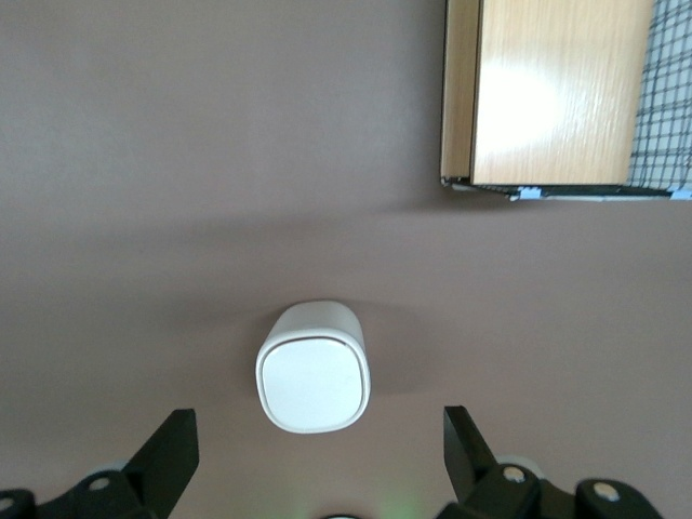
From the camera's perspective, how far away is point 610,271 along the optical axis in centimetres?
60.4

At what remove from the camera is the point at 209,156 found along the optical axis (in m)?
0.565

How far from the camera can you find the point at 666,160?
1.223 ft

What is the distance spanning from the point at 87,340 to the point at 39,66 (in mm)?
383

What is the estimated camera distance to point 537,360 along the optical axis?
634 millimetres

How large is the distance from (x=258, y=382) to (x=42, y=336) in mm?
378

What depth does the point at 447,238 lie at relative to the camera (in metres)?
0.592

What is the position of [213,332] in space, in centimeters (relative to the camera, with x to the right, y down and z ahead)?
(-20.5, 10.8, 62.1)

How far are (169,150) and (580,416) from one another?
735mm

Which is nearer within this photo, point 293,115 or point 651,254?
point 293,115

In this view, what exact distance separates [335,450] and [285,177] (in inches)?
17.09

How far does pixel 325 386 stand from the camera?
19.42 inches

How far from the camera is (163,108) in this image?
55.1cm

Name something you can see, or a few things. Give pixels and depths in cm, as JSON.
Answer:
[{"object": "box", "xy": [551, 92], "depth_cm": 40.5}, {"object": "trash can", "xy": [313, 368], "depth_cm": 48.8}]

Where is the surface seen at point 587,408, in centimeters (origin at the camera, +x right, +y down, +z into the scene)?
(37.4, 23.4, 65.2)

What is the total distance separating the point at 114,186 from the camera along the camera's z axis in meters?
0.574

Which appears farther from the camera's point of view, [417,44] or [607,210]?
[607,210]

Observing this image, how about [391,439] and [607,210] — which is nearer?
[607,210]
